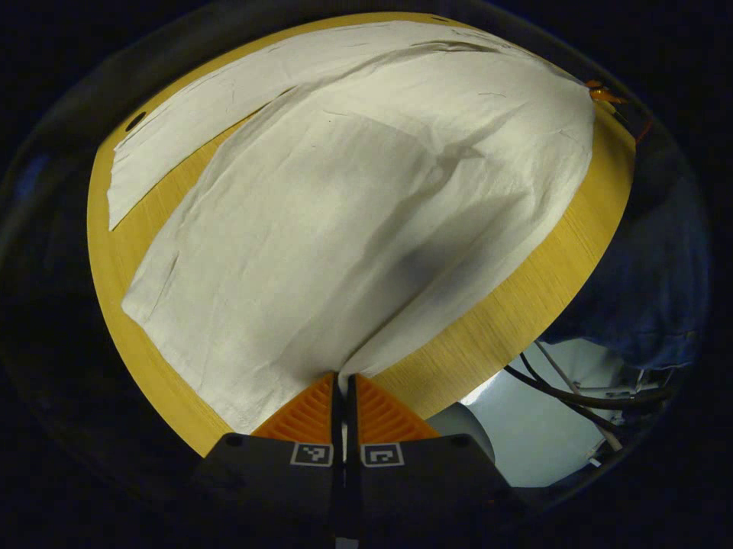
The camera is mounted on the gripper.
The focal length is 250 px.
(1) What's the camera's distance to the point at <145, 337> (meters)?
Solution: 0.14 m
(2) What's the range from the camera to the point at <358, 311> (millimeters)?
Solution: 136 mm
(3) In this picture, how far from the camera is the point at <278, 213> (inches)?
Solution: 6 in
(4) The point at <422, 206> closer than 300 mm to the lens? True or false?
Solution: true
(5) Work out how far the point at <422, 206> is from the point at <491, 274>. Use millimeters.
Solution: 60 mm
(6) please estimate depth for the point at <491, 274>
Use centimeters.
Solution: 13 cm
